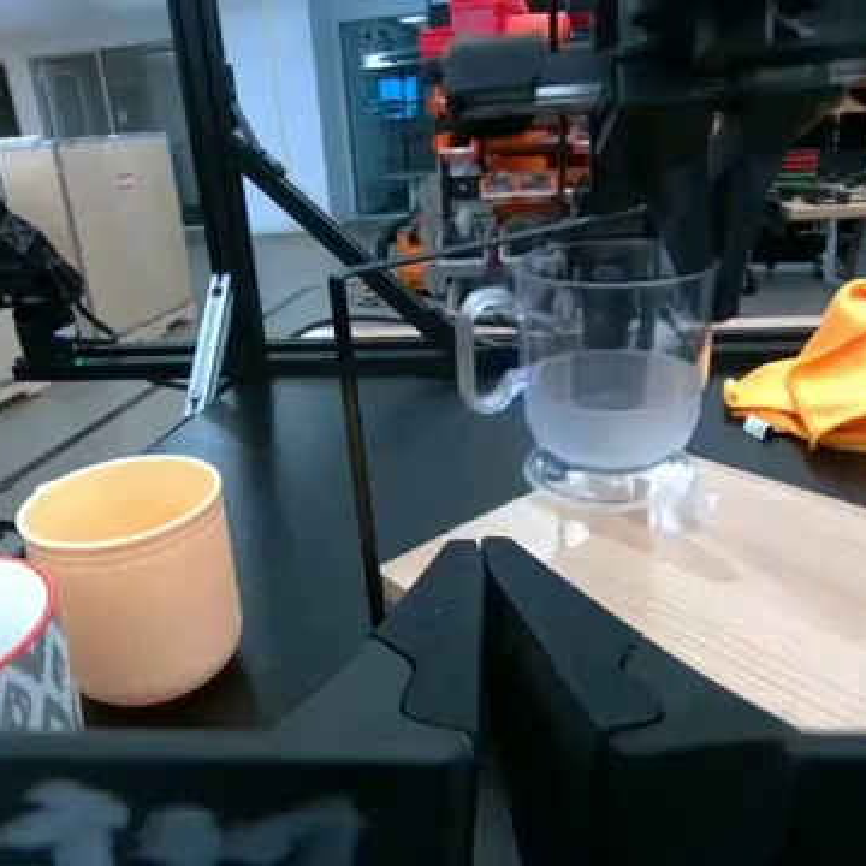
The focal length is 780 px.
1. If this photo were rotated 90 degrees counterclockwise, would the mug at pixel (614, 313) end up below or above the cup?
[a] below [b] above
[b]
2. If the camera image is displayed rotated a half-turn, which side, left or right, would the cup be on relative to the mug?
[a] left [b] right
[b]
